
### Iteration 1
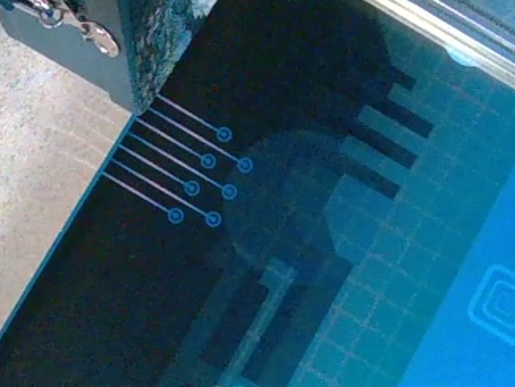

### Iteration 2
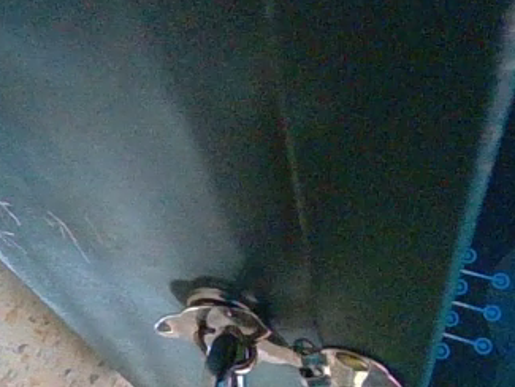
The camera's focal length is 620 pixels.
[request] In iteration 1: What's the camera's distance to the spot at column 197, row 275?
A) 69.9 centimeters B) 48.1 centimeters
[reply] A
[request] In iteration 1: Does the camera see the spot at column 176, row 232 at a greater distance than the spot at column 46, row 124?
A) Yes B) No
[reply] A
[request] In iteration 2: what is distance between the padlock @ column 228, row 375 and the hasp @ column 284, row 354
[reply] 1.3 centimeters
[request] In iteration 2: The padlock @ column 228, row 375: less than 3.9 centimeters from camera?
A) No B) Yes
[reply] A
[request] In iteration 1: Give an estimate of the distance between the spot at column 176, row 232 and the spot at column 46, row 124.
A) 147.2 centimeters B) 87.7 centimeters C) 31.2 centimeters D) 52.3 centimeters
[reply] C
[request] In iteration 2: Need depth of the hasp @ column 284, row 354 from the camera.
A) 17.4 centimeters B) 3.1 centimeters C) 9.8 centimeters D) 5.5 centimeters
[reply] C
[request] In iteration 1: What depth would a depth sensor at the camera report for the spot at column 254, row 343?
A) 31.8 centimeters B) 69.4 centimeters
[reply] B
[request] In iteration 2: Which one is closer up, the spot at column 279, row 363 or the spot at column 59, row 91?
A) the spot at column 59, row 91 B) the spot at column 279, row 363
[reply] A
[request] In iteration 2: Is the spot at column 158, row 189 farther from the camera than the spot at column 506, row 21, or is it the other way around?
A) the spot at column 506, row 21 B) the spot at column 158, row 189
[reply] B
